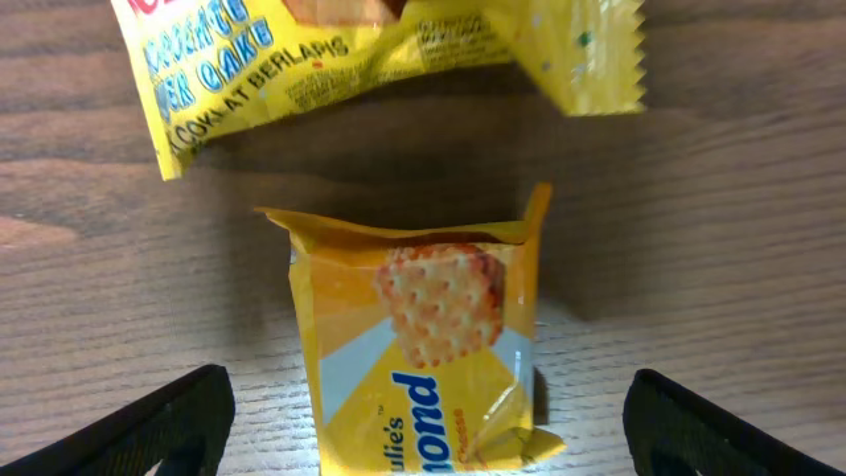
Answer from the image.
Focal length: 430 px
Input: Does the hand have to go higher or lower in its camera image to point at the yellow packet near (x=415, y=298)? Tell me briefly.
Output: Up.
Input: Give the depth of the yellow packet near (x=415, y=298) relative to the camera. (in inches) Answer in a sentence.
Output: I'd estimate 3.4 inches.
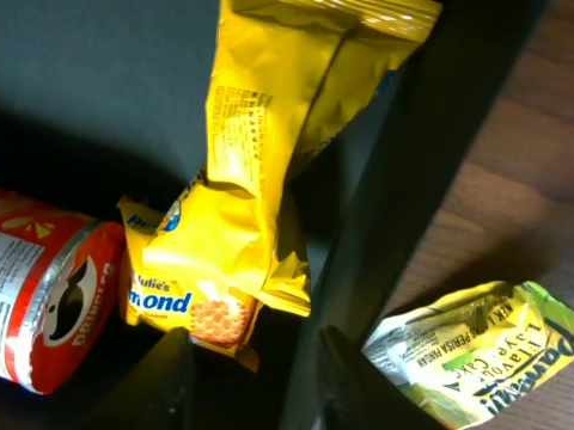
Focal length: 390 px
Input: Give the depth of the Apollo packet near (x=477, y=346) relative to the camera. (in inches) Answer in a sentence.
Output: I'd estimate 5.4 inches.
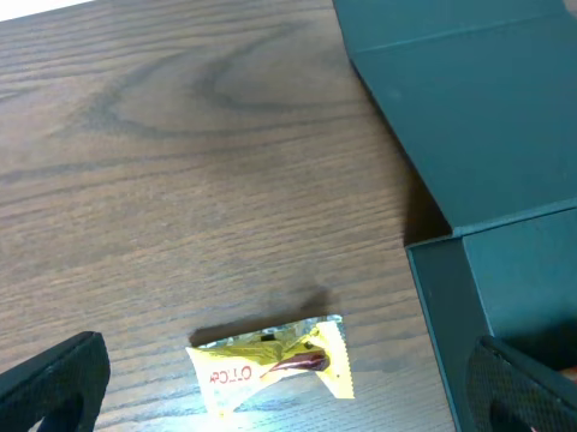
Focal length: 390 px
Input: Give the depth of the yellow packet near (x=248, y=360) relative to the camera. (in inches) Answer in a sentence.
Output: I'd estimate 9.9 inches.
